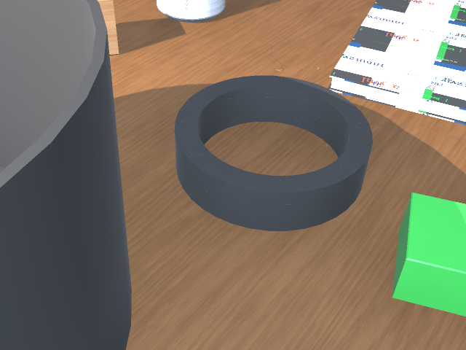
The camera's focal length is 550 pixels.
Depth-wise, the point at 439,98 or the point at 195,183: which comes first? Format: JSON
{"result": "point at 195,183"}

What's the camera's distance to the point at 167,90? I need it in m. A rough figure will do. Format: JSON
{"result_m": 0.34}

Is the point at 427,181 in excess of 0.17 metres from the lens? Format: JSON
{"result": true}

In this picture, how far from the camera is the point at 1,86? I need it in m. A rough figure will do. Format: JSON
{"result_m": 0.24}

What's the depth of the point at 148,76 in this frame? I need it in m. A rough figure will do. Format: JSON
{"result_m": 0.35}

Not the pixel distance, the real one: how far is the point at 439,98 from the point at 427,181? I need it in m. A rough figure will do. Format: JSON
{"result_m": 0.07}

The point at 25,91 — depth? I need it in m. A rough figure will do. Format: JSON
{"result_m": 0.24}

